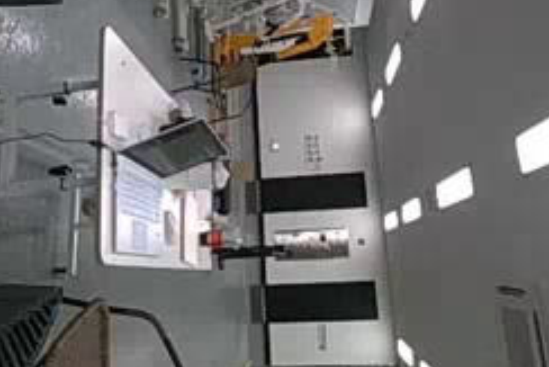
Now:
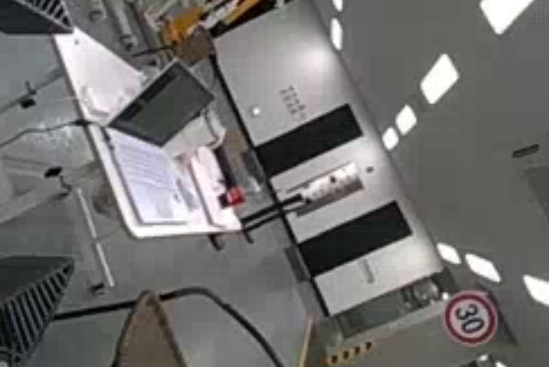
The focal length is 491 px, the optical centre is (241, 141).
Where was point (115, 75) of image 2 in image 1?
[147, 101]
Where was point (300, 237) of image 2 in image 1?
[270, 280]
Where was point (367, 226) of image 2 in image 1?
[339, 294]
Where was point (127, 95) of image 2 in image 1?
[149, 122]
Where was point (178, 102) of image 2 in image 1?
[194, 147]
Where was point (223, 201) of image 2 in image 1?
[203, 240]
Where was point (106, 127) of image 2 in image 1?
[118, 153]
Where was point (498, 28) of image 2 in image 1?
[524, 167]
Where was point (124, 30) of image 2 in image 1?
[180, 33]
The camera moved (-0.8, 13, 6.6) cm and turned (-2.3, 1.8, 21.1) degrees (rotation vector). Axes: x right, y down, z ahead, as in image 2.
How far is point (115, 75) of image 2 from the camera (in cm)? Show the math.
Match in image 1: (147, 101)
Lens distortion: small
With the camera's turn undone = (147, 101) rotated by (2.3, -1.8, -21.1) degrees = (119, 121)
Parallax in y = 121 - 75 = 46 px
Pixels from centre = 121 - 141 = -20 px
Depth = (focal length * move down - pixels from centre * move ahead) / parallax = (491 * 13 - (-20) * 6.6) / 46 = (6383 - (-132)) / 46 = 6515 / 46 = 141.6 cm
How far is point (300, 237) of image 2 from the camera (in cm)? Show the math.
Match in image 1: (270, 280)
Lens distortion: small
With the camera's turn undone = (270, 280) rotated by (2.3, -1.8, -21.1) degrees = (299, 242)
Parallax in y = 242 - 237 = 5 px, too small to triangulate
Estimated depth ~ 950.3 cm
